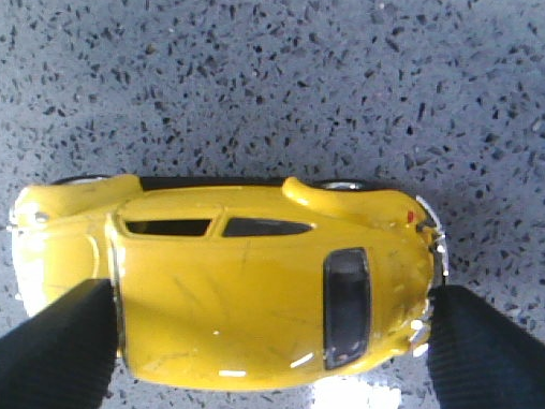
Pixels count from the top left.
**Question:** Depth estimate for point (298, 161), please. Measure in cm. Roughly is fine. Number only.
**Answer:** 14

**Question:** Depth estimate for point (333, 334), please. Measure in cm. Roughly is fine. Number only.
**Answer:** 10

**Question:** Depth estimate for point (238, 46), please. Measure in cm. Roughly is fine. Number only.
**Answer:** 14

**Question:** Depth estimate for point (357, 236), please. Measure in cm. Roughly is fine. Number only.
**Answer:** 10

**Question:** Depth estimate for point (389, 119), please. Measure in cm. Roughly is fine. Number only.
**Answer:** 13

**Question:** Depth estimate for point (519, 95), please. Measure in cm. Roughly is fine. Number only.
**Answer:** 12

